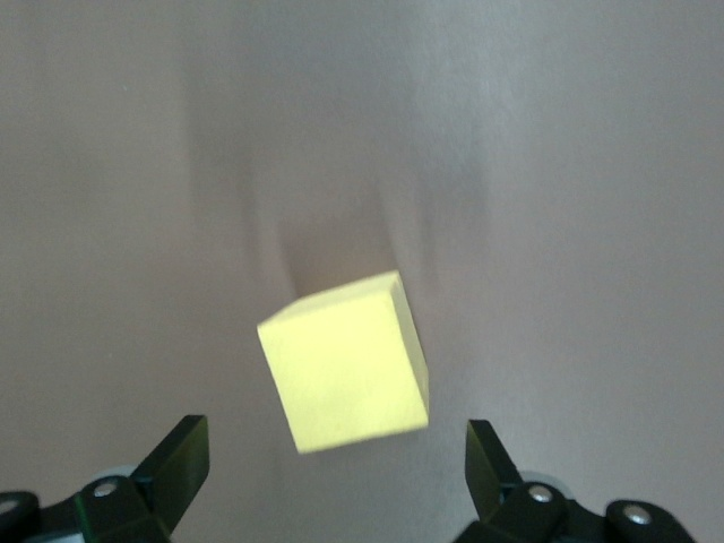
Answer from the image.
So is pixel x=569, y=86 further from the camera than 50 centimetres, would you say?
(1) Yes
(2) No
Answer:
(2) No
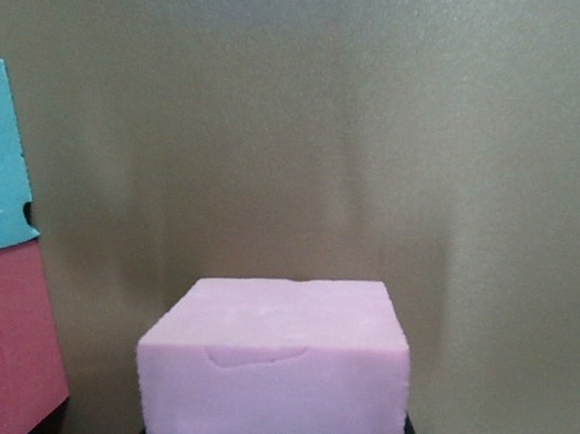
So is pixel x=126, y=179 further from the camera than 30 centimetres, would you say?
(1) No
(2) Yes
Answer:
(1) No
